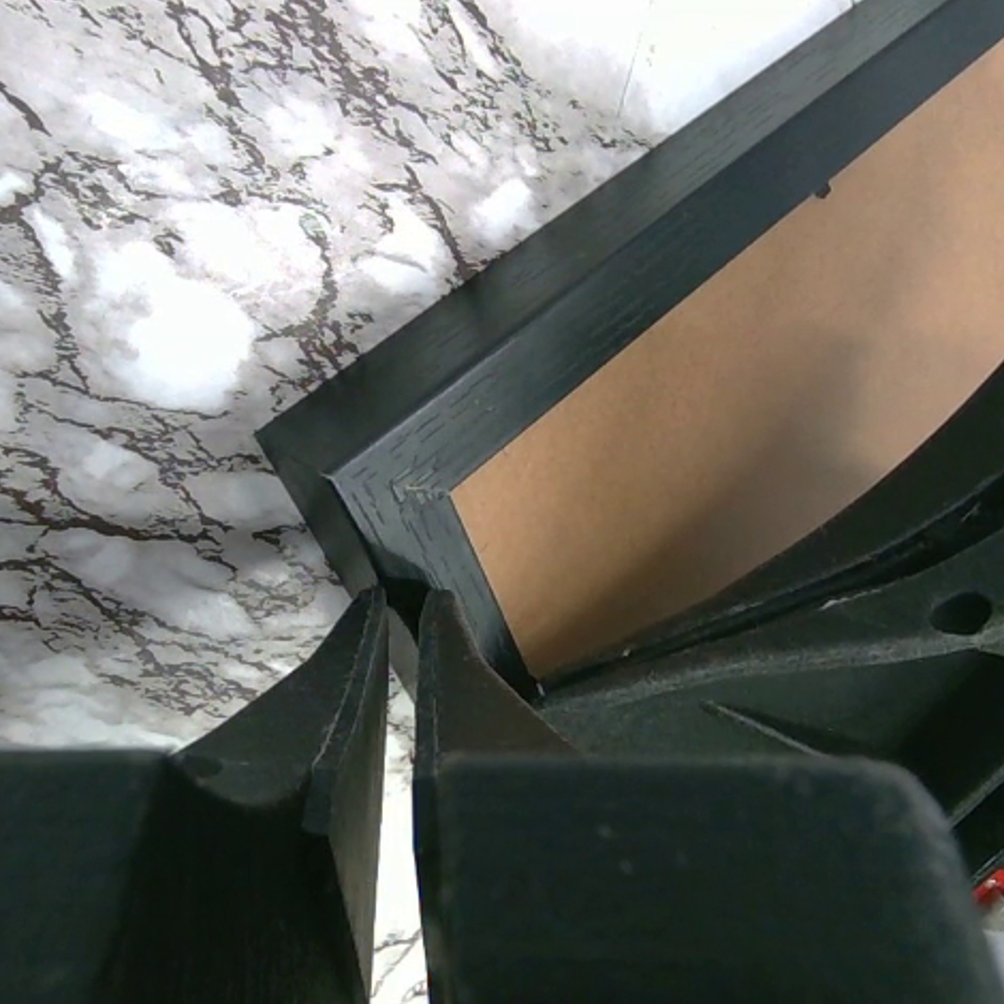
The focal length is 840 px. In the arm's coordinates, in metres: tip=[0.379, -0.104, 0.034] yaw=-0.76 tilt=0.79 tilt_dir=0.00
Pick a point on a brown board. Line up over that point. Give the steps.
Brown board: at (960, 248)
Where the gripper would land: (343, 568)
Offset right in the image ≈ 0.195 m
Offset up in the image ≈ 0.055 m
Image right, in the arm's axes = (cos(yaw), sin(yaw)) = (cos(-0.76), sin(-0.76)) = (0.725, -0.689)
Image up, in the arm's axes = (-sin(yaw), cos(yaw)) = (0.689, 0.725)
Move = offset right * image right + offset up * image up = 0.195 * (0.725, -0.689) + 0.055 * (0.689, 0.725) = (0.179, -0.094) m
Target = tip + move = (0.379, -0.104) + (0.179, -0.094) = (0.558, -0.198) m
Distance to move = sqrt(0.179^2 + (-0.094)^2) = 0.202 m
Lined up before moving (within 0.02 m)? 0.202 >= 0.02, so no
